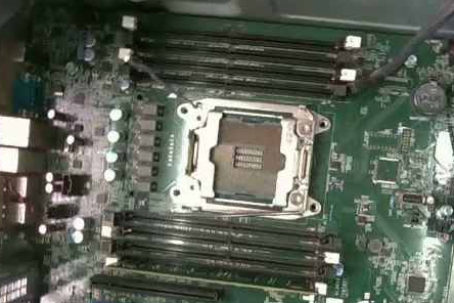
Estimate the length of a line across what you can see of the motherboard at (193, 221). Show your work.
Physical span ≈ 29.1 cm
Endpoints: (19, 212), (452, 236)
Apparent span = √((452 − 19)² + (236 − 212)²) = 434 px
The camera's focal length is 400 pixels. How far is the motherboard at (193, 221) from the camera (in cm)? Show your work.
Distance from the camera = focal length × physical span / apparent span = 400 × 29.1 / 434 = 26.8 cm
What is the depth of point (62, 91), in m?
0.278
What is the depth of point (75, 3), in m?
0.268
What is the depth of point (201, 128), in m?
0.270
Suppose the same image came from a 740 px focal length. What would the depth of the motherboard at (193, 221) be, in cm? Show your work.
Distance from the camera = focal length × physical span / apparent span = 740 × 29.1 / 434 = 49.6 cm
